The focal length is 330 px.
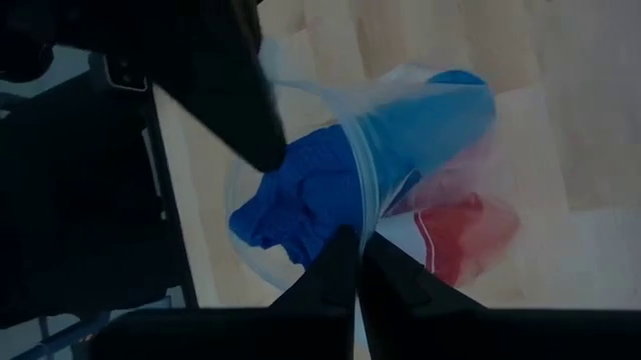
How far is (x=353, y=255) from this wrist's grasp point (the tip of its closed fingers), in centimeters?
3.0

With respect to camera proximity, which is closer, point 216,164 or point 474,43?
point 474,43

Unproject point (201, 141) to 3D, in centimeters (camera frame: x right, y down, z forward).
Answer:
(-13.3, -4.4, 35.7)

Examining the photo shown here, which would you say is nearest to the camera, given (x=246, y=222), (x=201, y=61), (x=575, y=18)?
(x=201, y=61)

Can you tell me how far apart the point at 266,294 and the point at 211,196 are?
0.12m

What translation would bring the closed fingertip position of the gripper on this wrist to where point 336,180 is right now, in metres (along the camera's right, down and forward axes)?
(-0.006, -0.019, 0.003)

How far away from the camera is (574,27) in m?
0.23

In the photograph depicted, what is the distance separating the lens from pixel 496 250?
0.823 ft

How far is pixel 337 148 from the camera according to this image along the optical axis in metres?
0.11

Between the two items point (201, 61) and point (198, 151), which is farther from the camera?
point (198, 151)

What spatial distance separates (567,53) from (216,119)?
10.02 inches

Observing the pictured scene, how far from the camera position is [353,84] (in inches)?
11.44

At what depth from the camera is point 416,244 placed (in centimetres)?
27.0

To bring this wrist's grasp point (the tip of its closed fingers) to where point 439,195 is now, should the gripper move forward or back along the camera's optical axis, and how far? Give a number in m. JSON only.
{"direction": "forward", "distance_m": 0.155}

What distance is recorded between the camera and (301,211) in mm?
118

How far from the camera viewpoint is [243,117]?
0.356 ft

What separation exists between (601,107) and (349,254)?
9.78 inches

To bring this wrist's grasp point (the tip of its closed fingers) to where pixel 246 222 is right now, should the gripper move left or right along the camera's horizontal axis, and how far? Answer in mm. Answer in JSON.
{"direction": "left", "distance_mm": 41}

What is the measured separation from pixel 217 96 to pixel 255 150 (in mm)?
22

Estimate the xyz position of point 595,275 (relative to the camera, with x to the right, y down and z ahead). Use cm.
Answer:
(19.3, 6.6, 22.8)

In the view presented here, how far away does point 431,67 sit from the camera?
266mm

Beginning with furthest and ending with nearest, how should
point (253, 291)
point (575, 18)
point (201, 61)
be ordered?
point (253, 291)
point (575, 18)
point (201, 61)

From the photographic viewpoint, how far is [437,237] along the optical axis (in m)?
0.27

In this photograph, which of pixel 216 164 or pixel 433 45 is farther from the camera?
pixel 216 164

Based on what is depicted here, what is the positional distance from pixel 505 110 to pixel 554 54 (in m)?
0.05

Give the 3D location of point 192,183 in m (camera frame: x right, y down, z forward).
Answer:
(-0.147, 0.002, 0.365)

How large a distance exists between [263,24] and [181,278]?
0.29 meters
